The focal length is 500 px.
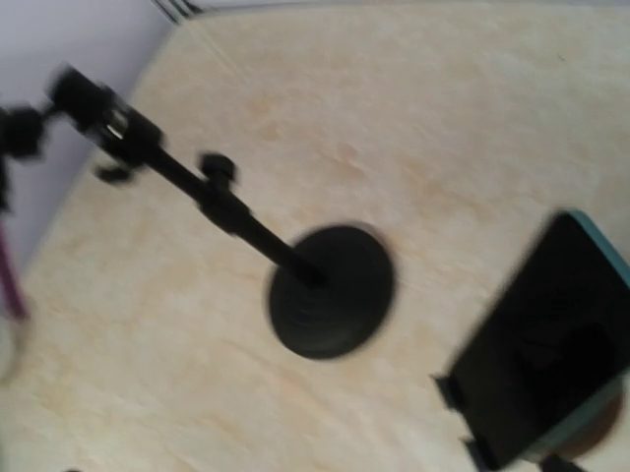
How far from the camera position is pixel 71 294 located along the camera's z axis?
0.59 metres

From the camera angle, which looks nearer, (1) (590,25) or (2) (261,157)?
(1) (590,25)

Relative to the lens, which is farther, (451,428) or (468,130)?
(468,130)

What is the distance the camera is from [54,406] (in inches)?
20.46

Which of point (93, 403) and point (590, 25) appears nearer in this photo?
point (590, 25)

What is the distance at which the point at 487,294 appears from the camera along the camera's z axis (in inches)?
13.44

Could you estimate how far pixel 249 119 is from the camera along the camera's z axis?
560mm

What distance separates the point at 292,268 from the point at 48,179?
0.54 meters

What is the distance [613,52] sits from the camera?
0.37m

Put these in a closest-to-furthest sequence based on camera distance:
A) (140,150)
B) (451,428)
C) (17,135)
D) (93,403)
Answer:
(17,135) → (140,150) → (451,428) → (93,403)

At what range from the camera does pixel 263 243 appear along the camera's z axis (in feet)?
1.08

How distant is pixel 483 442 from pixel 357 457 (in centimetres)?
10.9

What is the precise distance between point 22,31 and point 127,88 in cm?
19.5

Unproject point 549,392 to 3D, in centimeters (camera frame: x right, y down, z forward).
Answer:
(10.5, 6.9, 20.3)

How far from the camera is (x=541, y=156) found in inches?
14.35

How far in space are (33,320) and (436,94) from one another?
1.859 ft

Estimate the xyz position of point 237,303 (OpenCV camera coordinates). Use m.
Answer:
(-0.066, 0.061, 0.450)

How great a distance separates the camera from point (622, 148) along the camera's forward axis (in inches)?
13.12

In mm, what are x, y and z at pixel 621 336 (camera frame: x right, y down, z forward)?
(111, 36, 161)

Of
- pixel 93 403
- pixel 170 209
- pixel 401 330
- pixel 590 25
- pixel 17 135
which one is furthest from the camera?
pixel 170 209

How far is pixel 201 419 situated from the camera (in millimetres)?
414

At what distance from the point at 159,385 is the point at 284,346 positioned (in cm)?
14.4

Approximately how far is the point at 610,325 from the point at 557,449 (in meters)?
0.15
